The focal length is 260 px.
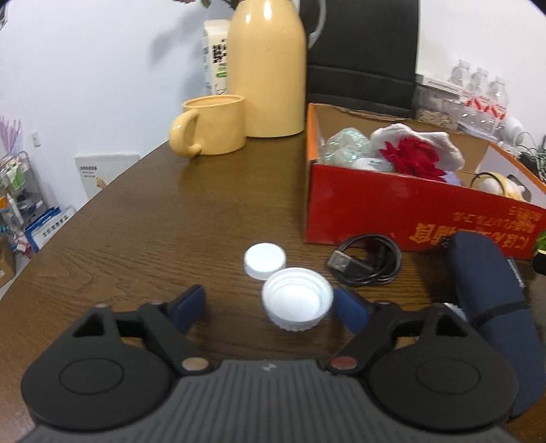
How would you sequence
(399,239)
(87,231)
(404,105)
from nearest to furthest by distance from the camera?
(399,239) → (87,231) → (404,105)

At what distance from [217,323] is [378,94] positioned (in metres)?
0.523

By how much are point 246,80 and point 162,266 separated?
0.321 metres

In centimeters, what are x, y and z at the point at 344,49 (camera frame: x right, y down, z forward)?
(15.2, -36.8, 41.7)

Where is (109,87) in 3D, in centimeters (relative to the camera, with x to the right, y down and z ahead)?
(-56.9, -49.6, 66.6)

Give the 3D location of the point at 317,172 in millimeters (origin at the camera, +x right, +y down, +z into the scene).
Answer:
(31, -36, 164)

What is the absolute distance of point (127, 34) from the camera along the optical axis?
54.1 centimetres

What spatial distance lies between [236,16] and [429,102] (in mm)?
413

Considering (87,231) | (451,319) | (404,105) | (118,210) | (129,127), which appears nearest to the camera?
(451,319)

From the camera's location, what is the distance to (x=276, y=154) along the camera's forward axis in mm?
358

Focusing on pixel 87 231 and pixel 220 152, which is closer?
pixel 87 231

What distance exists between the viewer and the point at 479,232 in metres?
0.167

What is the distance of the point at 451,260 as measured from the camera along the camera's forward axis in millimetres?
137

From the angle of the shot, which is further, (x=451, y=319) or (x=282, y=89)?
(x=282, y=89)

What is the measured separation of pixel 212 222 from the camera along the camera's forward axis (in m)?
0.233

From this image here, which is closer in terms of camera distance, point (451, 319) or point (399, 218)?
point (451, 319)

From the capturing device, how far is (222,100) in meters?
0.380

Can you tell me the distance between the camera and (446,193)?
0.501 ft

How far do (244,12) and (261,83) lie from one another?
0.444 feet

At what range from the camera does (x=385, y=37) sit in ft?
1.219

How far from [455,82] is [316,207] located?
617mm

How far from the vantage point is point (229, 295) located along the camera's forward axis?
16.8cm

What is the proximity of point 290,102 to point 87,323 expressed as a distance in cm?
41.6
